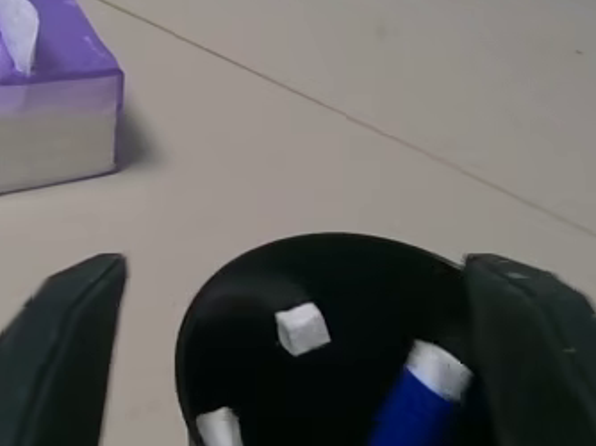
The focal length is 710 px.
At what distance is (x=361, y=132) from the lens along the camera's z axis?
0.460m

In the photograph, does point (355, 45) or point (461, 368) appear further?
point (355, 45)

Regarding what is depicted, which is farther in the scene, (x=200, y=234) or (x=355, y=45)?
(x=355, y=45)

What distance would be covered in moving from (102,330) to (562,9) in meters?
0.750

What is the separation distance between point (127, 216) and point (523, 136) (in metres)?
0.296

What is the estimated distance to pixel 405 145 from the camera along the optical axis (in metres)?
0.460

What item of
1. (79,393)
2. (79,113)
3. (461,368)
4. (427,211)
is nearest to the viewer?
(79,393)

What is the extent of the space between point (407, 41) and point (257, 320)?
0.459 metres

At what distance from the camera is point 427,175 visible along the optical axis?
437mm

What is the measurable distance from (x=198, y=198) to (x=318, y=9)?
29.9cm

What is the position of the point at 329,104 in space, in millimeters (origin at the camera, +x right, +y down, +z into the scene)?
(20, -80, 478)

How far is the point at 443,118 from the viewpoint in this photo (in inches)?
19.63

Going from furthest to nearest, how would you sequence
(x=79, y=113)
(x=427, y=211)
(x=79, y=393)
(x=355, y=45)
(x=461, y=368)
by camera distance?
1. (x=355, y=45)
2. (x=427, y=211)
3. (x=79, y=113)
4. (x=461, y=368)
5. (x=79, y=393)

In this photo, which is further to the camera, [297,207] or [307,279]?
[297,207]

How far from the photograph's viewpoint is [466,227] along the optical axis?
40.5 centimetres

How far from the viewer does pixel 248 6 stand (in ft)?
1.897

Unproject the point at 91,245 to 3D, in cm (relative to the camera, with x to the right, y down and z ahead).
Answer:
(-9.6, 1.0, 32.1)

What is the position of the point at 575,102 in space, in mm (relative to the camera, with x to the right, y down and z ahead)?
(215, -94, 572)

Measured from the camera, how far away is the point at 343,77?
0.515 meters

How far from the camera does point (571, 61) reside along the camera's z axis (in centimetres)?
64.0

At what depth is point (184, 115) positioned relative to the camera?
0.426m

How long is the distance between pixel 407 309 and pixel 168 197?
203 mm

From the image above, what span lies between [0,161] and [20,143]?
1.3cm
